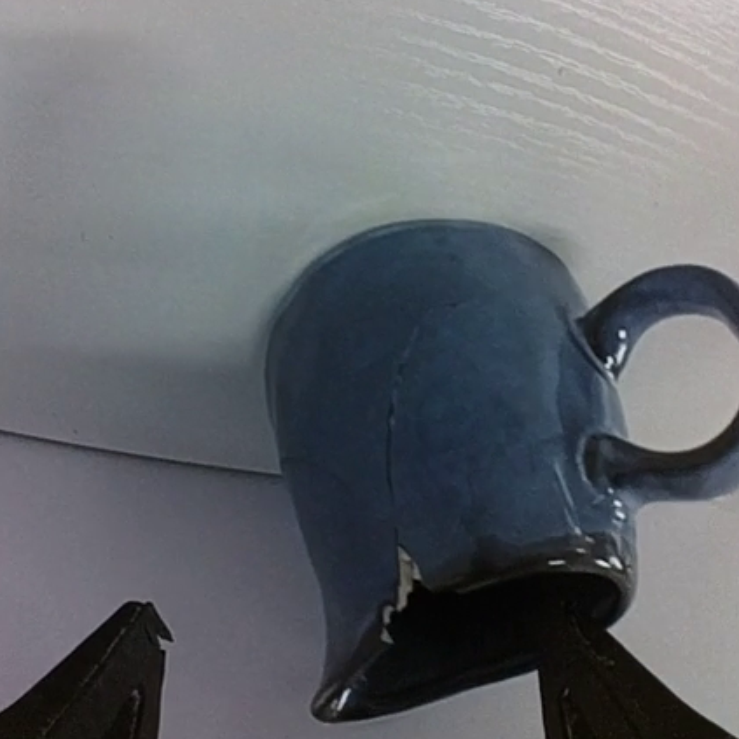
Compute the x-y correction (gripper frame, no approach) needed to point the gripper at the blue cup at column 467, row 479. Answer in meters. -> Go 0.020 meters right and 0.021 meters up.
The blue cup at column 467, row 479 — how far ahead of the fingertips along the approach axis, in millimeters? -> About 18 millimeters, forward only.
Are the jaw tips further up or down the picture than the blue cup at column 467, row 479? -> In the picture, the jaw tips appear further down.
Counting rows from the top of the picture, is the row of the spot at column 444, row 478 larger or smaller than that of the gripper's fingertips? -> The row number is smaller for the spot at column 444, row 478.
